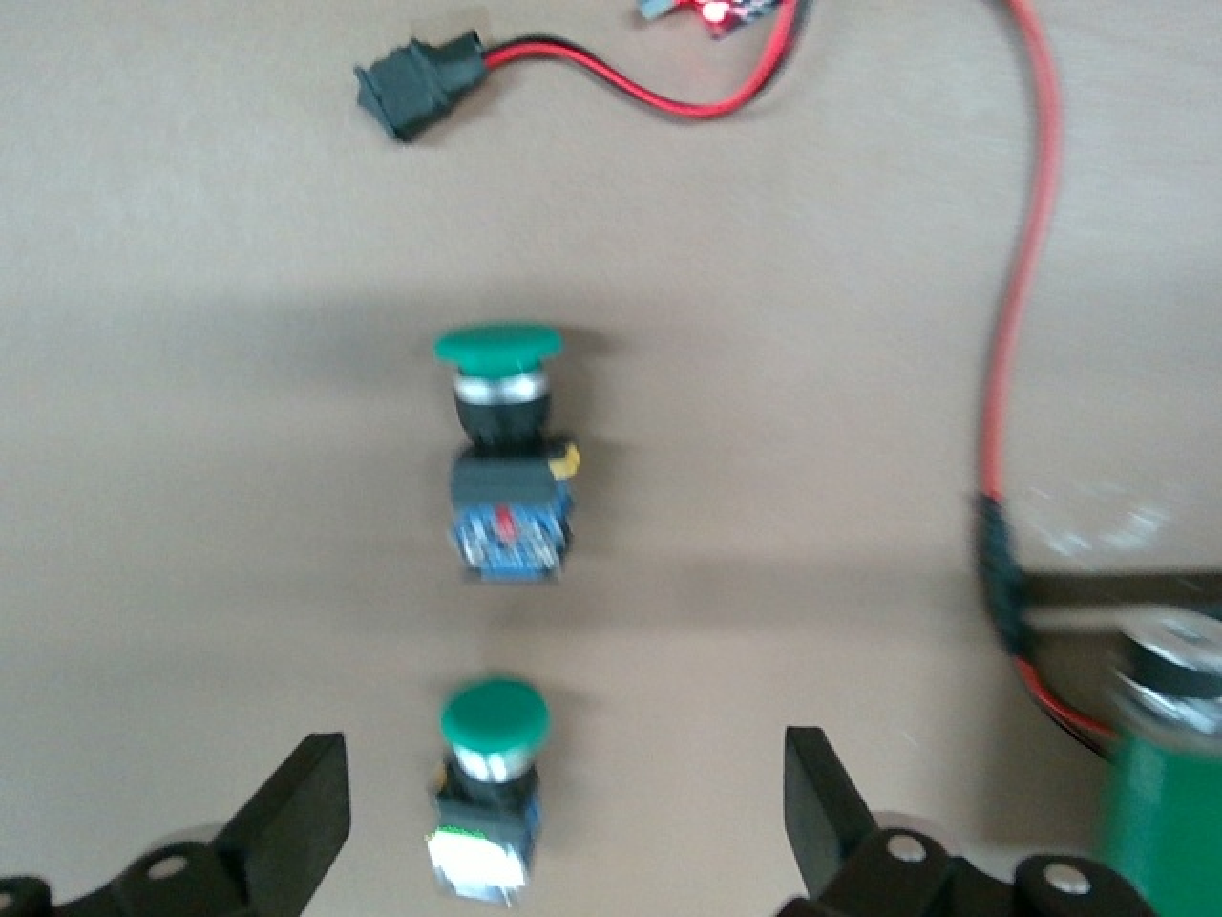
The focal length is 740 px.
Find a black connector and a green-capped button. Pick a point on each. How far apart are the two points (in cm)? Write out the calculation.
Black connector: at (413, 86), depth ≈ 21.1 cm
Green-capped button: at (489, 352), depth ≈ 21.3 cm
Difference across the image ≈ 7.9 cm
Depth difference = 21.3 - 21.1 = 0.2 cm
Straight-line distance = √(difference across the image² + depth difference²) = √(7.9² + 0.2²) = 7.9 cm
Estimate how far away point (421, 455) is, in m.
0.257
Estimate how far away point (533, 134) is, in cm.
22.3
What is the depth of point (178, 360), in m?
0.254
